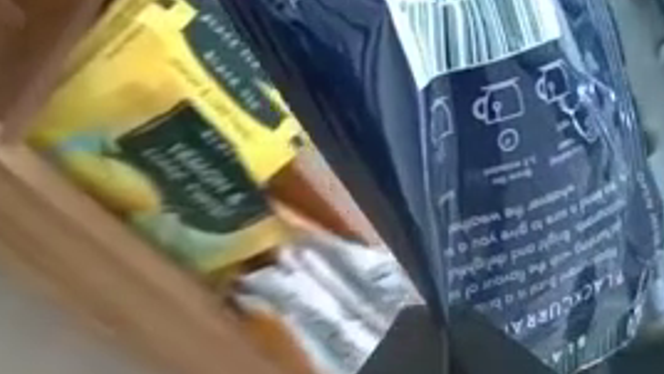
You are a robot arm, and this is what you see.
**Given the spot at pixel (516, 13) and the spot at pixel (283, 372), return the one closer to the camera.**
The spot at pixel (516, 13).

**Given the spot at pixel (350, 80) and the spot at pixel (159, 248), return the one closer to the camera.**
The spot at pixel (350, 80).

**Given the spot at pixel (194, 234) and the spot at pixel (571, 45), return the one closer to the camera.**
The spot at pixel (571, 45).

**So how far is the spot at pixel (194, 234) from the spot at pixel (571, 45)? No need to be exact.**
13 cm.

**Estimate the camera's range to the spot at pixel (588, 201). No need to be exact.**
12 cm.

